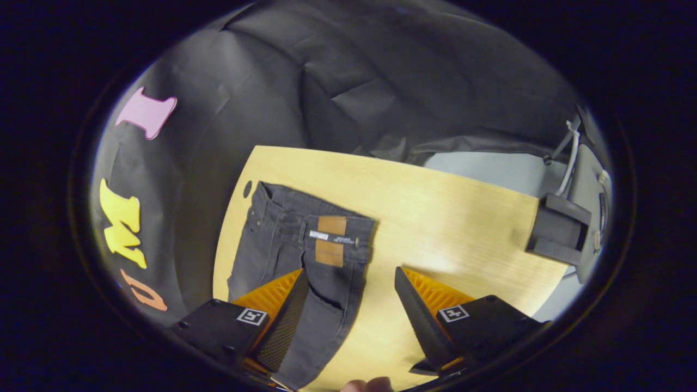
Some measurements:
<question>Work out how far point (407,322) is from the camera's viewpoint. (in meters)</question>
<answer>That's 0.142 meters.</answer>
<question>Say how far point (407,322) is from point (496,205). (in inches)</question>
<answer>My estimate is 6.7 inches.</answer>
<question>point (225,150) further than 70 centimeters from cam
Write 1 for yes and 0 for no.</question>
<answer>0</answer>
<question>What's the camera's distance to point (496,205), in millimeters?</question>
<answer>It's 130 millimeters away.</answer>
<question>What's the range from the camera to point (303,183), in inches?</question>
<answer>Approximately 11.9 inches.</answer>
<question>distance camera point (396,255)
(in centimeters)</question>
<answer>Its depth is about 17.7 centimeters.</answer>
